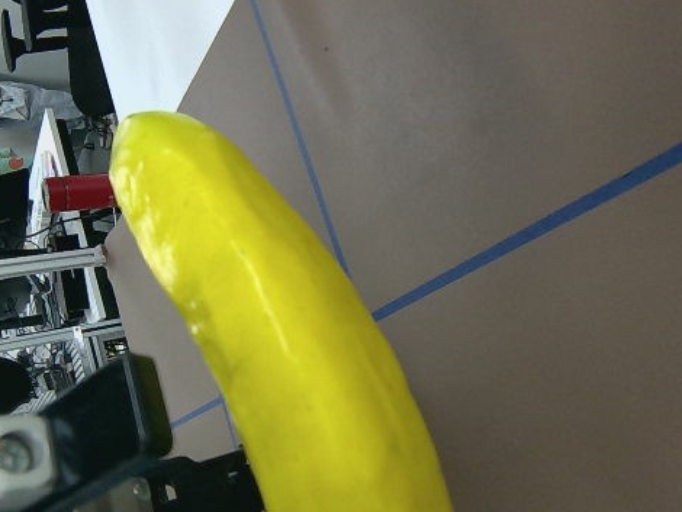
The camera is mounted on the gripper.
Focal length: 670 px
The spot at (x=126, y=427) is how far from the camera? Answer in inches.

about 5.2 inches

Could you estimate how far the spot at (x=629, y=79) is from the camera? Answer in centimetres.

about 40.2 centimetres

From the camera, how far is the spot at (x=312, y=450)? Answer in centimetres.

about 13.5 centimetres

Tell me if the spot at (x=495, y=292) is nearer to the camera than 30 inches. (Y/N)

Y

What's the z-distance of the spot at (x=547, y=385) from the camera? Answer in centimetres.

about 47.9 centimetres

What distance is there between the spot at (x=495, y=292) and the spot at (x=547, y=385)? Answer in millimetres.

about 77 millimetres

